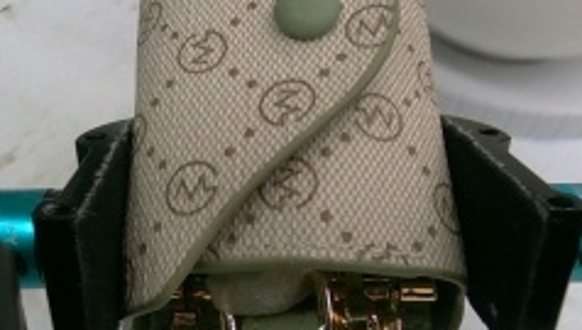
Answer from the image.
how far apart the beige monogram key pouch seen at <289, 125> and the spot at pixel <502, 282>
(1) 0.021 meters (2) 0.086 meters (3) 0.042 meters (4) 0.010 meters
3

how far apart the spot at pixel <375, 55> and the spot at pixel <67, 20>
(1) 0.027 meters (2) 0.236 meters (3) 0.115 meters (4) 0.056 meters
2

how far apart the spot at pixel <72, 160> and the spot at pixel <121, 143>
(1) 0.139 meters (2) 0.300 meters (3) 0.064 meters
1

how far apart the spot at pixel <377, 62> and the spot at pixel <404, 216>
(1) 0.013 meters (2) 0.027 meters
2

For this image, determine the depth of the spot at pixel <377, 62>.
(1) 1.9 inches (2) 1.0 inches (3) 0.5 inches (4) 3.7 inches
4

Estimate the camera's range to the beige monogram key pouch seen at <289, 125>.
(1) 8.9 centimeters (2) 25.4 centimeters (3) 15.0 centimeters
1

